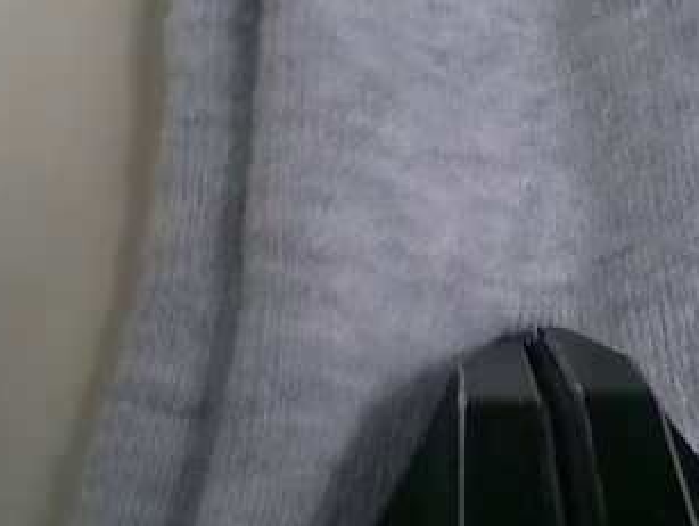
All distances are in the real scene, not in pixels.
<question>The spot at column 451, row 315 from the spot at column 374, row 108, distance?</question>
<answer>About 0.9 inches</answer>
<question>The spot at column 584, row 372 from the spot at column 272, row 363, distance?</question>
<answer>About 1.1 inches</answer>
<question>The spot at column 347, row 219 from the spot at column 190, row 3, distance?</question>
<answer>About 1.1 inches</answer>
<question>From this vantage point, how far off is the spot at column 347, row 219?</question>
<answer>About 3.5 inches</answer>
